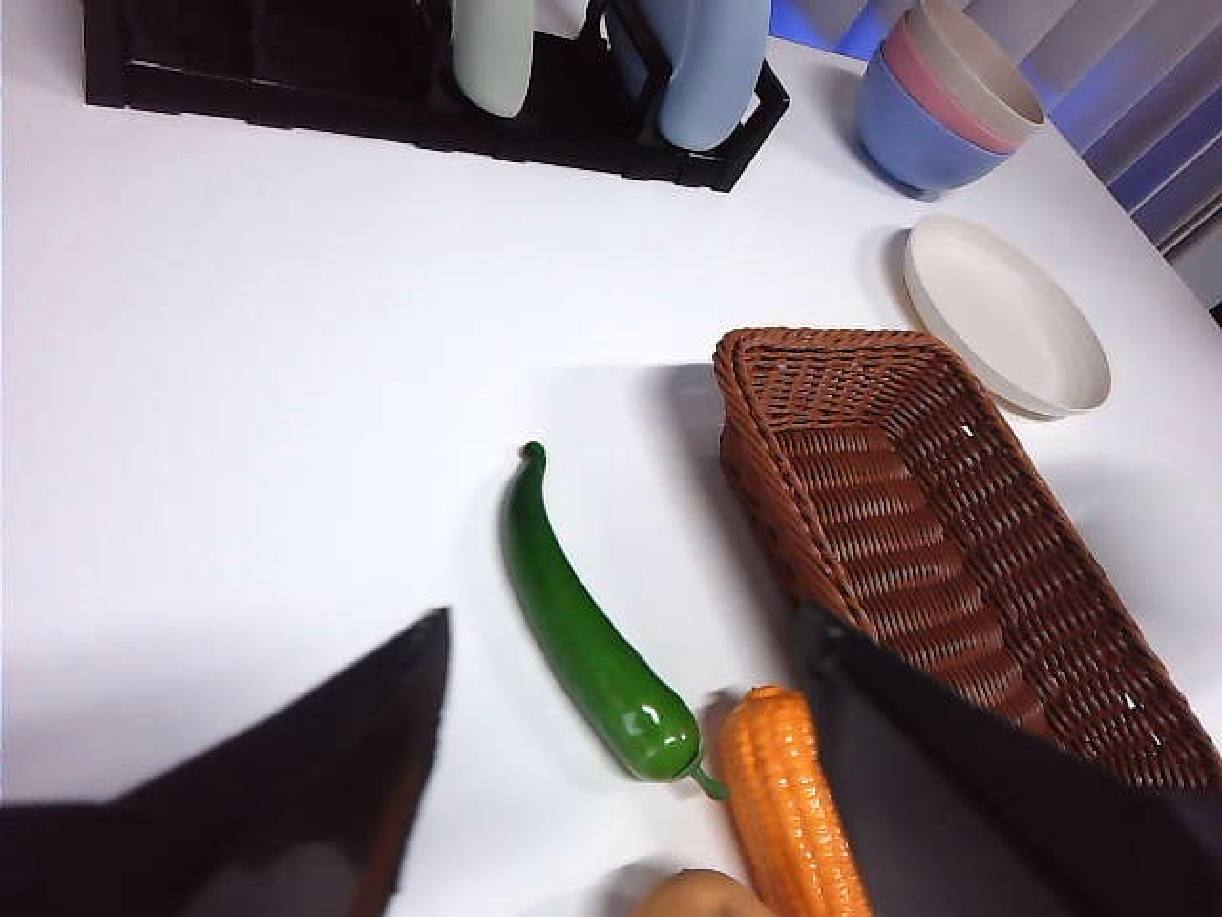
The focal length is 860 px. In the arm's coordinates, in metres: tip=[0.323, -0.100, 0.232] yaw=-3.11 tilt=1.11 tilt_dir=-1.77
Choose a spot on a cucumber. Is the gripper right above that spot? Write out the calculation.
Cucumber: at (583, 631)
Going straight down, the gripper lands: below the picture
Gap right in the picture ≈ 0.065 m
Gap up in the picture ≈ 0.107 m
Picture right, in the arm's axes = (cos(yaw), sin(yaw)) = (cos(-3.11), sin(-3.11)) = (-1.000, -0.032)
Picture up, in the arm's axes = (-sin(yaw), cos(yaw)) = (0.032, -1.000)
Move = gap right · picture right + gap up · picture up = 0.065 · (-1.000, -0.032) + 0.107 · (0.032, -1.000) = (-0.062, -0.109) m
Target = tip + move = (0.323, -0.100) + (-0.062, -0.109) = (0.261, -0.209) m
Distance to move = √((-0.062)² + (-0.109)²) = 0.125 m
Lined up (within 0.02 m)? 0.125 ≥ 0.02, so no
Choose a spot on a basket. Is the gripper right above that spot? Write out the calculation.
Basket: at (936, 535)
Going straight down, the gripper lands: below the picture
Gap right in the picture ≈ 0.288 m
Gap up in the picture ≈ 0.228 m
Picture right, in the arm's axes = (cos(yaw), sin(yaw)) = (cos(-3.11), sin(-3.11)) = (-1.000, -0.032)
Picture up, in the arm's axes = (-sin(yaw), cos(yaw)) = (0.032, -1.000)
Move = gap right · picture right + gap up · picture up = 0.288 · (-1.000, -0.032) + 0.228 · (0.032, -1.000) = (-0.281, -0.237) m
Target = tip + move = (0.323, -0.100) + (-0.281, -0.237) = (0.042, -0.337) m
Distance to move = √((-0.281)² + (-0.237)²) = 0.368 m
Lined up (within 0.02 m)? 0.368 ≥ 0.02, so no
